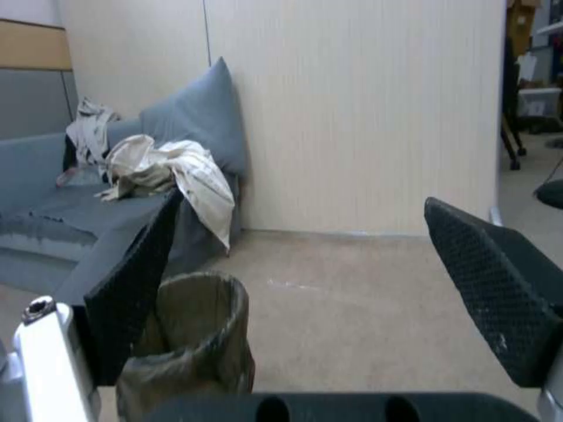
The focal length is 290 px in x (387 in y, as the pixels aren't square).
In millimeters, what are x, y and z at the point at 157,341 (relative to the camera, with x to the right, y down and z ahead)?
(-250, 196, 576)

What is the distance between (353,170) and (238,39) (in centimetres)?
72.0

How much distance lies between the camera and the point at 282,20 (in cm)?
126.9

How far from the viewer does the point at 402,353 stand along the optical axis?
70.2cm

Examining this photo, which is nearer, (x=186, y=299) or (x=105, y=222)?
(x=186, y=299)

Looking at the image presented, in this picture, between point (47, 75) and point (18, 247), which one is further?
point (47, 75)

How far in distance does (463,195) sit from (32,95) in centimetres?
244.8

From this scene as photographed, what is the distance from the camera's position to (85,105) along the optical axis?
6.049 feet

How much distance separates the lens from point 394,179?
1214mm

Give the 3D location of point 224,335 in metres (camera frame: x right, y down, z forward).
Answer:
(-0.086, 0.139, 0.428)

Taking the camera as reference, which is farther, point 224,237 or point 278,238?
point 278,238

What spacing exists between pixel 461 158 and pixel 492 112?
0.15 meters

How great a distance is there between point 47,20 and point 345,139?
2.05 metres

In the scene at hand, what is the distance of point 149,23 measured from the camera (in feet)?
5.24

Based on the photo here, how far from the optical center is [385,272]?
1.03 m

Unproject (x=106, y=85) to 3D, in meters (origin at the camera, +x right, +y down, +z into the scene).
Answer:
(-1.144, -0.618, 1.858)

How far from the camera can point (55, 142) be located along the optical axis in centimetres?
177.3

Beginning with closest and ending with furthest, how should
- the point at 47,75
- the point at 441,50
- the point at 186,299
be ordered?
1. the point at 186,299
2. the point at 441,50
3. the point at 47,75

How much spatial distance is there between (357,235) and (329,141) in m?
0.35

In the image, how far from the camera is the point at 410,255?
110.3cm

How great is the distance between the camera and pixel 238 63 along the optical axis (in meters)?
1.39

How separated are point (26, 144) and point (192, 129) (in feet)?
3.59

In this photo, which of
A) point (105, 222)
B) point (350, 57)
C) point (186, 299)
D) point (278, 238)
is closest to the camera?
point (186, 299)
